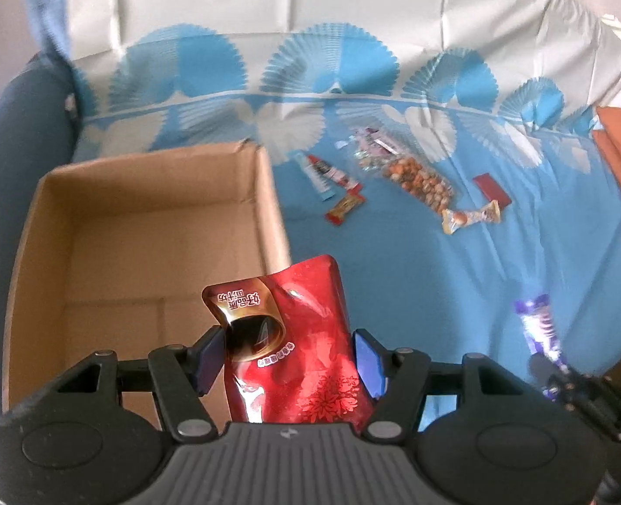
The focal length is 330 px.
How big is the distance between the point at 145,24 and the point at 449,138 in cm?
63.0

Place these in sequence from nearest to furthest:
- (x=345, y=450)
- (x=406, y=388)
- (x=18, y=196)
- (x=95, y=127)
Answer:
1. (x=345, y=450)
2. (x=406, y=388)
3. (x=18, y=196)
4. (x=95, y=127)

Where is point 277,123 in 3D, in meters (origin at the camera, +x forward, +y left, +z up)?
(0.553, 0.057, 0.234)

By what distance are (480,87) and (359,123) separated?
0.345m

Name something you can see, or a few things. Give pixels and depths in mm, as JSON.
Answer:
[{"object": "flat red packet", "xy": [492, 188], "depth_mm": 556}, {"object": "open cardboard box", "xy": [144, 243], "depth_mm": 382}, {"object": "cream wrapped bar", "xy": [470, 217], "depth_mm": 495}, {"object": "red foil snack pouch", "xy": [300, 348], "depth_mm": 143}]

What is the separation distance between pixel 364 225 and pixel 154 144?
14.62 inches

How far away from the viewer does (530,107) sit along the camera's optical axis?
663mm

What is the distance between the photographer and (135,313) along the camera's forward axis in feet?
1.105

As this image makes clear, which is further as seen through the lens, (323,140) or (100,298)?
(323,140)

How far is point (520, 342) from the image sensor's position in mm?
405

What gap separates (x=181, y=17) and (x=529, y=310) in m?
0.765

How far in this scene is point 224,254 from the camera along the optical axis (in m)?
0.393

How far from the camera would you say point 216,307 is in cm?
14.7

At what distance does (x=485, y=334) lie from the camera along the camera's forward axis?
0.406 metres

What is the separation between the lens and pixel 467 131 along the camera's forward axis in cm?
62.6

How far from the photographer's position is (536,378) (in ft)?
1.192

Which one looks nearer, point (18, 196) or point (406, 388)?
point (406, 388)

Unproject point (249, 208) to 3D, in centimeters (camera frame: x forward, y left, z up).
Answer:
(43.0, 8.2, 6.0)
